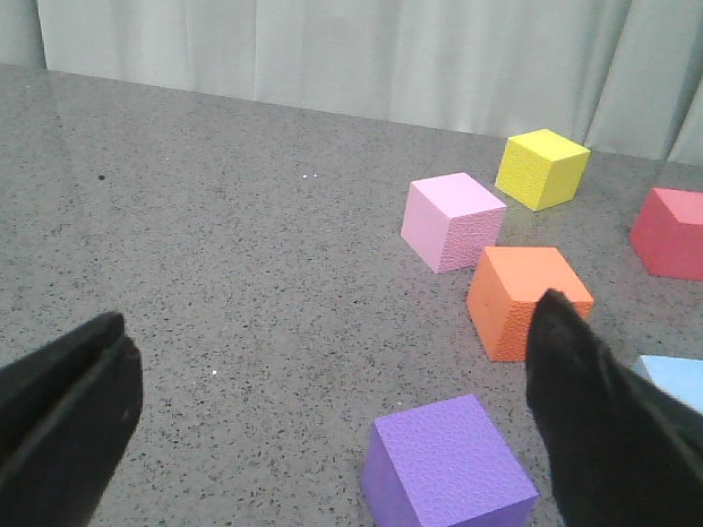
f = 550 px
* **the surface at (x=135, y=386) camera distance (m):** 0.10
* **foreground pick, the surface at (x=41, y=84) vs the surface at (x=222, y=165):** surface at (x=222, y=165)
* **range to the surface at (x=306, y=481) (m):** 0.32
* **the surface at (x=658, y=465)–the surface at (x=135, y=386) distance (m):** 0.08
